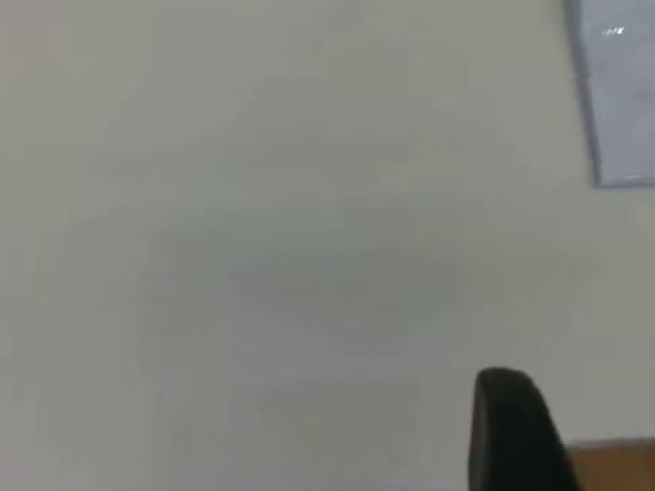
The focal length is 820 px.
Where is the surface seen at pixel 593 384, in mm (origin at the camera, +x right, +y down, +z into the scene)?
(143, 74, 445)

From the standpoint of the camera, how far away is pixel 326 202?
1.632 ft

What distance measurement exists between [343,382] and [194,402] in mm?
82

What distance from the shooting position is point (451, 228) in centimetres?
48.6

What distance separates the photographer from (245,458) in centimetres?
43.7

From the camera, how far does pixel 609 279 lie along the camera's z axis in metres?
0.47

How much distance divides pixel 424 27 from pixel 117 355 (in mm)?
288

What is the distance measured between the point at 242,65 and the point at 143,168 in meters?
0.10

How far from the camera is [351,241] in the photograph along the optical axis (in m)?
0.49

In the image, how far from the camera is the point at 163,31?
21.93 inches

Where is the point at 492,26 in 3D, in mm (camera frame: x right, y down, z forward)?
(109, -145, 545)

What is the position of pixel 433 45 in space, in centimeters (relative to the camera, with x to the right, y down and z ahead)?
(7.0, -13.2, 54.1)

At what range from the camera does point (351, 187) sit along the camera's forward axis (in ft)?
1.64

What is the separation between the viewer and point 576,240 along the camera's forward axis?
1.572 ft

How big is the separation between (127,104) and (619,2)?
0.33 m

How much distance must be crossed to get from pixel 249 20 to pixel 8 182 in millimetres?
188

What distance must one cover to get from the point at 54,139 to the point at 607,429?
14.57 inches

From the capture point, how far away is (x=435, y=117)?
1.702 feet
